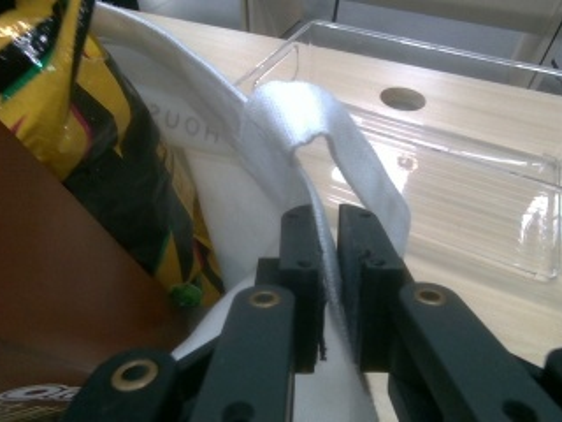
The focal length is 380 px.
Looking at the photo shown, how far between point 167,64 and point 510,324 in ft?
0.804

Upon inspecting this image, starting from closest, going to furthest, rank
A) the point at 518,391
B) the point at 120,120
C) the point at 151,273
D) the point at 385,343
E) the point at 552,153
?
the point at 518,391 < the point at 385,343 < the point at 120,120 < the point at 151,273 < the point at 552,153

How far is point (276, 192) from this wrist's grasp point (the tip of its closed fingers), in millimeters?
28

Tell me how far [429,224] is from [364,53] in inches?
7.19

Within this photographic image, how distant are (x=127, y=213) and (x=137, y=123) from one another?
0.034m

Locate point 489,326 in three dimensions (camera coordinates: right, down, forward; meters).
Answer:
(0.131, 0.073, 0.236)

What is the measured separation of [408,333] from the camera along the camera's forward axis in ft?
0.209

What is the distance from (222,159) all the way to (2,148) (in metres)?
0.086

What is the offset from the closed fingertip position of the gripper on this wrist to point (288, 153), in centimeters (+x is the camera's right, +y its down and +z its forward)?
(-1.0, -2.2, -0.8)

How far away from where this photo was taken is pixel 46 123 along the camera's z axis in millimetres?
111

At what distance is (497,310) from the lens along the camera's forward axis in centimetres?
24.2

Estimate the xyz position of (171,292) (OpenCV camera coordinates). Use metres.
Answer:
(-0.055, 0.041, 0.192)

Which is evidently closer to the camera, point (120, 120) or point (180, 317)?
point (120, 120)

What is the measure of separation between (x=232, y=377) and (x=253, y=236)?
0.120 meters

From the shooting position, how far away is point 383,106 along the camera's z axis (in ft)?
1.327

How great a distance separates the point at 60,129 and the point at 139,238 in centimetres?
5.6

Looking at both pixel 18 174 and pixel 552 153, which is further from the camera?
pixel 552 153

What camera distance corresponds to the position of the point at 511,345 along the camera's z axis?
0.744 ft

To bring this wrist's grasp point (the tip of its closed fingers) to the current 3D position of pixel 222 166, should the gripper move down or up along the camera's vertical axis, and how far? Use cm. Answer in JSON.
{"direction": "up", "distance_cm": 2.7}

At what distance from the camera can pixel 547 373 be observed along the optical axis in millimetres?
54

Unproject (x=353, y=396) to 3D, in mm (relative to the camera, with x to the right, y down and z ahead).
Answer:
(16, 40, 81)

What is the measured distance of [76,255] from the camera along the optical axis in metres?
0.120

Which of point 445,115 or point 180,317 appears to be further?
point 445,115

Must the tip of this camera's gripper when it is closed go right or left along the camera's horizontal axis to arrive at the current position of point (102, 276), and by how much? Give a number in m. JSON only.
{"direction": "left", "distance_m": 0.074}

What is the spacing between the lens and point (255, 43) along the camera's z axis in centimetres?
50.6

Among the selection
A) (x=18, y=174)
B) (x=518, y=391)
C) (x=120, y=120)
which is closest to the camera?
(x=518, y=391)

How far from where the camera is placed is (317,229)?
9.2 centimetres
